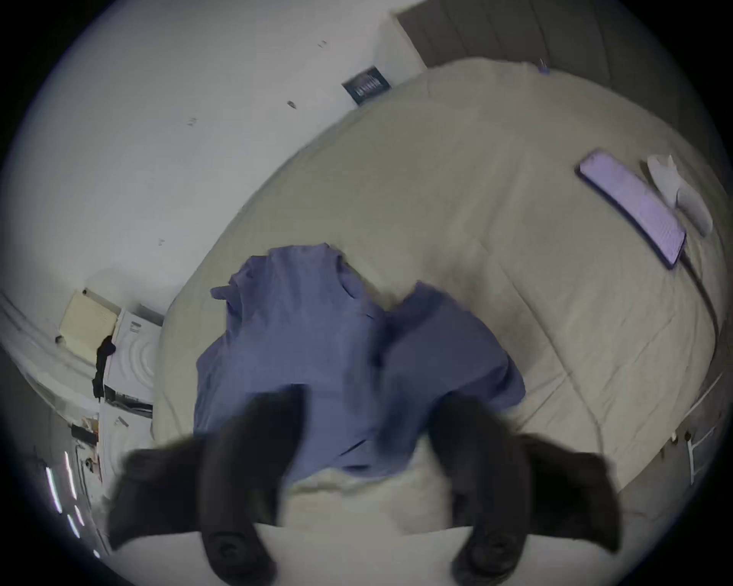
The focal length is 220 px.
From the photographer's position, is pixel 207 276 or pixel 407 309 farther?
pixel 207 276

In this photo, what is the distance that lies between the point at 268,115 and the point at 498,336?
3.432 ft

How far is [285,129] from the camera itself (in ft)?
2.329

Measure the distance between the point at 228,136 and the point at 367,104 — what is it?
0.588 m

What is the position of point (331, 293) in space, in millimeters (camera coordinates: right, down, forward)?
(-38, 0, 232)

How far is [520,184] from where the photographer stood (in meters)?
0.190

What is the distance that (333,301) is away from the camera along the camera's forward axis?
22.6 cm

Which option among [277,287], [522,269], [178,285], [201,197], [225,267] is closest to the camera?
[522,269]

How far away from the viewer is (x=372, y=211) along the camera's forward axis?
11.80 inches

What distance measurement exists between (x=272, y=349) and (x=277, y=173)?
826 mm

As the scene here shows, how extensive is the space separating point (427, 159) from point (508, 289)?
235mm

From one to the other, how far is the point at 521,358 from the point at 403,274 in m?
0.144

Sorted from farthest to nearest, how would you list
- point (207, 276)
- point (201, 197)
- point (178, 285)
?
point (178, 285) > point (201, 197) > point (207, 276)

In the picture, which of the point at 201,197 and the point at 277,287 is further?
the point at 201,197

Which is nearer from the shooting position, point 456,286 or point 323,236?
point 456,286

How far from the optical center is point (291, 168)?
0.662 m

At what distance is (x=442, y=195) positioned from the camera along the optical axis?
0.244m

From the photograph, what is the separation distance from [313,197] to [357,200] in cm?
14.8

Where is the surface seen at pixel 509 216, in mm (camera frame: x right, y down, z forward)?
(151, -81, 188)

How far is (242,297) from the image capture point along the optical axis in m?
0.310

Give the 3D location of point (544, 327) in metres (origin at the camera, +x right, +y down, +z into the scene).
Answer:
(0.149, 0.028, 0.140)

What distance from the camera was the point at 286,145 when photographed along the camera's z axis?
2.498 ft

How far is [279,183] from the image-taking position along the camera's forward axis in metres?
0.650
